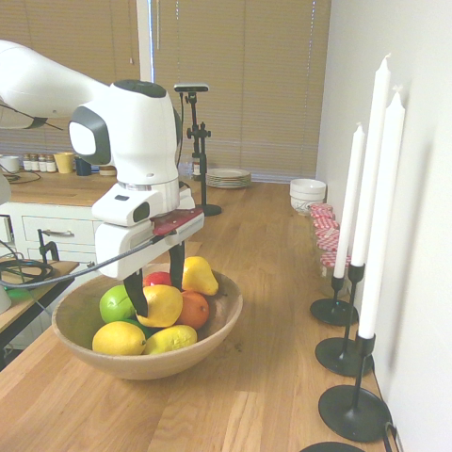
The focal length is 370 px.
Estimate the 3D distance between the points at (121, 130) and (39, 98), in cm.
27.1
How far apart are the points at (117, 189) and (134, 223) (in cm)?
6.1
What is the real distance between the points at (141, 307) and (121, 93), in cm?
31.4
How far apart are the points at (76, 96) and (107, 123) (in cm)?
22.6
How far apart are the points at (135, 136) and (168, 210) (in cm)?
11.4
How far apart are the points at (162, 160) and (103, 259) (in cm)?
15.6
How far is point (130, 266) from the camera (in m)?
0.52
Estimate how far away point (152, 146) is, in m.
0.49
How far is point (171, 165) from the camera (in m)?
0.53
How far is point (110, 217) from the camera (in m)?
0.48
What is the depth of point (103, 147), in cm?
50.7
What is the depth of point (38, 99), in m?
0.64
